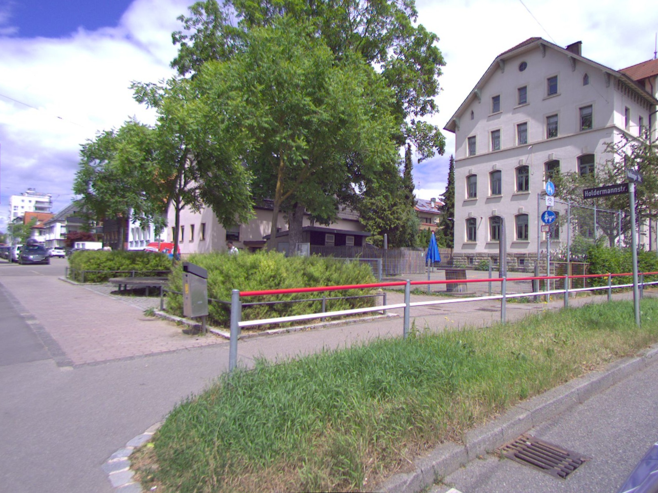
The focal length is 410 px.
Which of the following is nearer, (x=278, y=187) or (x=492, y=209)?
(x=278, y=187)

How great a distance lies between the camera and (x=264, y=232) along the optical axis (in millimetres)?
32475

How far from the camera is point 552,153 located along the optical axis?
99.2ft

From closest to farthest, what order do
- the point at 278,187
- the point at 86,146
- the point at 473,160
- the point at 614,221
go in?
the point at 278,187, the point at 86,146, the point at 614,221, the point at 473,160

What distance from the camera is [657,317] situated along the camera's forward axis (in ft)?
24.8

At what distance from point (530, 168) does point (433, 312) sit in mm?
26465

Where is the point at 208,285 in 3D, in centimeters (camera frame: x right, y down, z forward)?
(-224, 70, 767)

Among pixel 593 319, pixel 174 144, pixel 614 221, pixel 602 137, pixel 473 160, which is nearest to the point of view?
pixel 593 319

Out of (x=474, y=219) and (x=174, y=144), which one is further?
(x=474, y=219)

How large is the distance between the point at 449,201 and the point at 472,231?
12688mm

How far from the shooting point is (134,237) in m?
43.8

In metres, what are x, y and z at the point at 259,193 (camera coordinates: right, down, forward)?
(-3.60, -2.63, 21.22)

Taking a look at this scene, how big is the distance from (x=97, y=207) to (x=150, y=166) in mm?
7705

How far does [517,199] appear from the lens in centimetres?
3242

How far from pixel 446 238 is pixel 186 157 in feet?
132

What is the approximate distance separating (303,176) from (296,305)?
301cm

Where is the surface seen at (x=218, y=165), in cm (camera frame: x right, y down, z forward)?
(-359, -255, 1339)

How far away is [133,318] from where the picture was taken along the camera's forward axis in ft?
27.3

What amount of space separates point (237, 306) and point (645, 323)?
23.4ft

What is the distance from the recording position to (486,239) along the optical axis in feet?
114

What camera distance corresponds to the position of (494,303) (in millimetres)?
12079

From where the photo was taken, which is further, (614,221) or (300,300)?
(614,221)

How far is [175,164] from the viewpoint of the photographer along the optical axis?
41.6 ft
